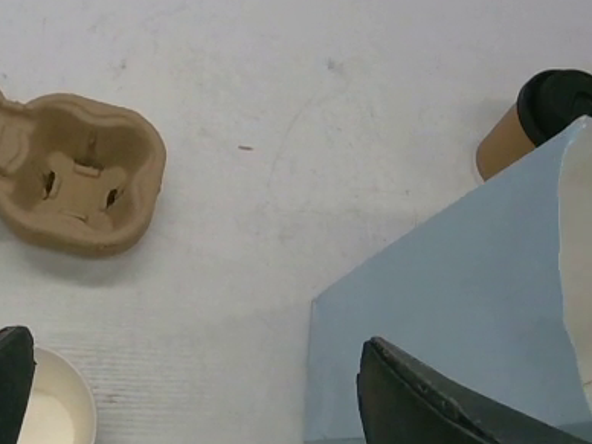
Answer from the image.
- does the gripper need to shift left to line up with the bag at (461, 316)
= no
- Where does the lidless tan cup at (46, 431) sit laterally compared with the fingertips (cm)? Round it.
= left by 11
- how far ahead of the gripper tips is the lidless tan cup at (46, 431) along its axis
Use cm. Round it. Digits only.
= 9
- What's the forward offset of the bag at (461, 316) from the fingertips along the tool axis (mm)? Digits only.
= 73
